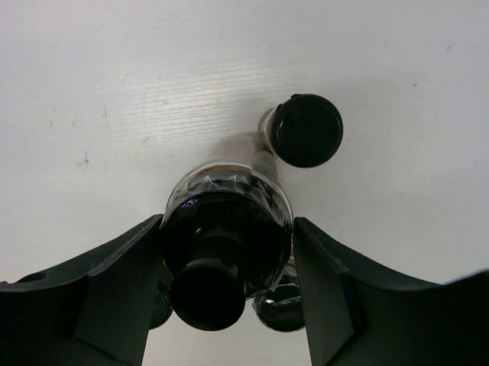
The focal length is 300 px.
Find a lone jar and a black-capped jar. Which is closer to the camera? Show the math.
Lone jar: at (307, 130), depth ~ 16.4 cm
Black-capped jar: at (221, 263), depth ~ 10.0 cm
Compare the depths: 10.0 < 16.4
Answer: black-capped jar
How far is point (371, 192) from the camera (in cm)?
27.6
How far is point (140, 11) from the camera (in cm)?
24.5
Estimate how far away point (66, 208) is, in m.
0.29
